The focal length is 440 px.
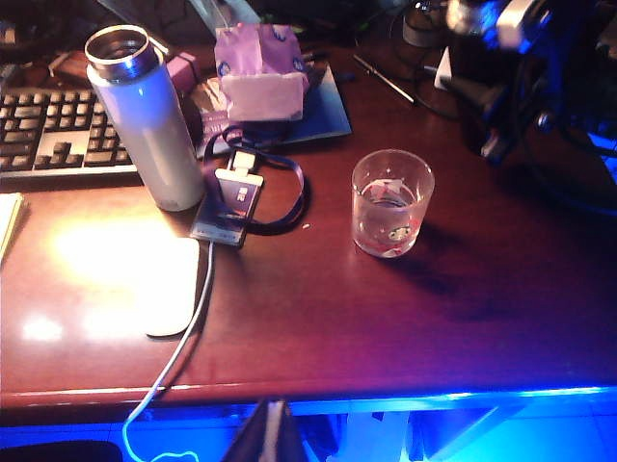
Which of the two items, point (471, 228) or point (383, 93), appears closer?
point (471, 228)

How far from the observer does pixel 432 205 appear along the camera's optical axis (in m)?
0.517

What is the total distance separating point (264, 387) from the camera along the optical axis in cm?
40.5

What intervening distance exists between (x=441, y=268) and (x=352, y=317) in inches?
4.41

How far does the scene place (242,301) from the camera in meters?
0.453

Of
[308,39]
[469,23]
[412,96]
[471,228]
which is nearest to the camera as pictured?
[469,23]

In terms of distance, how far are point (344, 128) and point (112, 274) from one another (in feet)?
1.107

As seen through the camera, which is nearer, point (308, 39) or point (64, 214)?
point (64, 214)

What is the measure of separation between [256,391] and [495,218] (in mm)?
323

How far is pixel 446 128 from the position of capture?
58.9 cm

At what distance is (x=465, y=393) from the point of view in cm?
39.9

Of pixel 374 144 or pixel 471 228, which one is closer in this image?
pixel 471 228

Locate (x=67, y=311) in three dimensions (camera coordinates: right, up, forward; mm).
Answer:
(-255, -81, 451)

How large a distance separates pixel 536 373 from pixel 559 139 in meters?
0.324

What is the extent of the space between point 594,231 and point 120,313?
0.519 metres

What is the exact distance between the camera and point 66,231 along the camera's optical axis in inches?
19.97

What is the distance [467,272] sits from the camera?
46.5 centimetres

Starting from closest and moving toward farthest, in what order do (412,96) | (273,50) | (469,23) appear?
(469,23) → (273,50) → (412,96)

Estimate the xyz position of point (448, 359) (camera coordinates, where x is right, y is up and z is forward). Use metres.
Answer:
(0.125, -0.121, 0.415)

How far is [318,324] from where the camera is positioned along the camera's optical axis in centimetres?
43.7

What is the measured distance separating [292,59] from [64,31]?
0.368 meters

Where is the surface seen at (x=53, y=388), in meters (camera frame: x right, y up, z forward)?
(-0.244, -0.145, 0.408)

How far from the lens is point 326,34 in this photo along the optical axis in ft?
2.308
